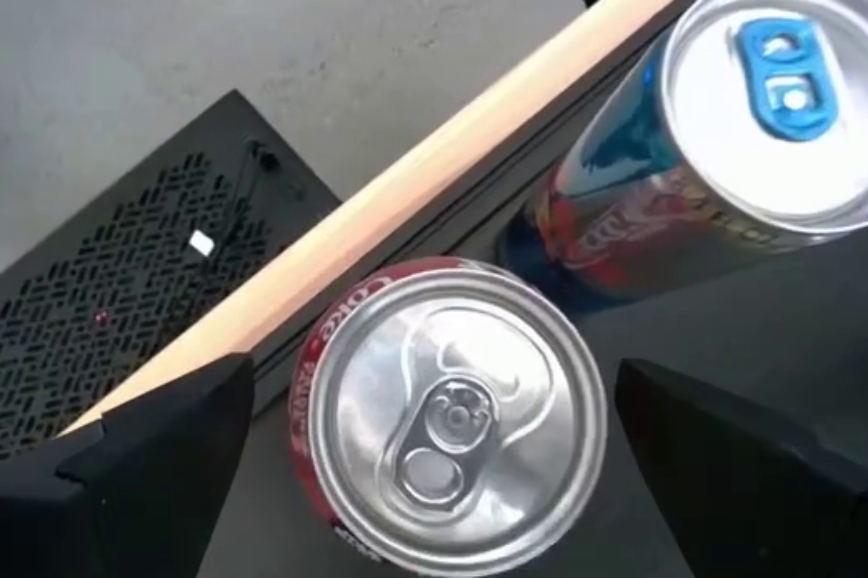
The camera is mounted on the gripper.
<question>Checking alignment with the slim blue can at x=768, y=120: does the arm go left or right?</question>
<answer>Looks like right.</answer>
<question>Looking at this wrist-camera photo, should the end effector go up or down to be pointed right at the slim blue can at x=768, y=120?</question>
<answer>Up.</answer>
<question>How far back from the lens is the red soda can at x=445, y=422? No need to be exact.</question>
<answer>Roughly 0.10 metres from the viewpoint.</answer>
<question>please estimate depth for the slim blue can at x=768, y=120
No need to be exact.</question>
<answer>I'd say 0.10 metres.</answer>
